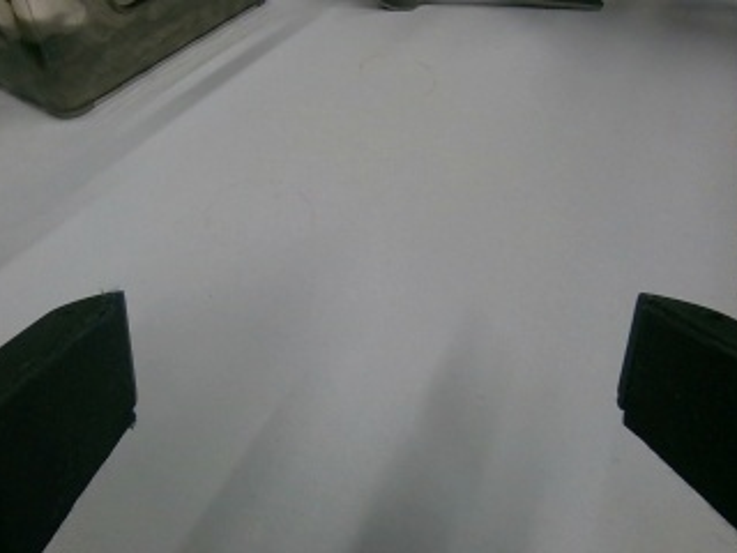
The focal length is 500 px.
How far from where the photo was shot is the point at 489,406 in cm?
15.4

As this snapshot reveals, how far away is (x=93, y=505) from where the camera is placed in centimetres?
11.7

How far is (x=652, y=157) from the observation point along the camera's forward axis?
24.8cm

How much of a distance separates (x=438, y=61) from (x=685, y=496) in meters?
0.222

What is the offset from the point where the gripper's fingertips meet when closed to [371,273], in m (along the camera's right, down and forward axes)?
(0.000, -0.009, 0.063)

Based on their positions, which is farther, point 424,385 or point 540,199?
point 540,199

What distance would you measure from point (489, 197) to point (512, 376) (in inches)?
3.21

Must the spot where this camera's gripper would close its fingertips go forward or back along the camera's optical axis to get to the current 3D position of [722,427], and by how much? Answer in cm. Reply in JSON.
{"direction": "back", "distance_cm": 4.6}

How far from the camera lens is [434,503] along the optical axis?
134 mm

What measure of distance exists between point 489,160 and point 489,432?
0.411ft

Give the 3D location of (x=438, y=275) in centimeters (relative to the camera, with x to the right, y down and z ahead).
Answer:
(2.5, 0.0, 18.1)

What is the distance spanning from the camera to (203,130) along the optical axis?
206 millimetres

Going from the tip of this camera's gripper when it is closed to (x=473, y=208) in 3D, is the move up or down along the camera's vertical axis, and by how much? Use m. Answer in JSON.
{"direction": "up", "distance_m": 0.035}

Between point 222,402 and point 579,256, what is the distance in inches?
5.63

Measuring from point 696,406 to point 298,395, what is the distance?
10.0 cm

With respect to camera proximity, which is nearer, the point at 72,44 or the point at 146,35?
the point at 72,44

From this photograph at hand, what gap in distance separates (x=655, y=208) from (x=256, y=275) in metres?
0.174

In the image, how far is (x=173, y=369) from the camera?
0.466 ft

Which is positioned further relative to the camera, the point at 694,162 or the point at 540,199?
the point at 694,162

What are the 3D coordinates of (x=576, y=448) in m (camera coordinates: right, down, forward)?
(0.061, 0.050, 0.151)

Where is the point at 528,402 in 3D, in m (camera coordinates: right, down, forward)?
(0.049, 0.039, 0.157)

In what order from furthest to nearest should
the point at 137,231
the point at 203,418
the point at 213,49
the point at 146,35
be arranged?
the point at 213,49 > the point at 146,35 > the point at 137,231 > the point at 203,418

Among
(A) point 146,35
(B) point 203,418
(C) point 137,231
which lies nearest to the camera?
(B) point 203,418

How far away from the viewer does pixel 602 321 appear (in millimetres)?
182

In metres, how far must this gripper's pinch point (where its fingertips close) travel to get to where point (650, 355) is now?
0.055

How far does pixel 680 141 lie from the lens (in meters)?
0.260

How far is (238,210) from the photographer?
0.599 ft
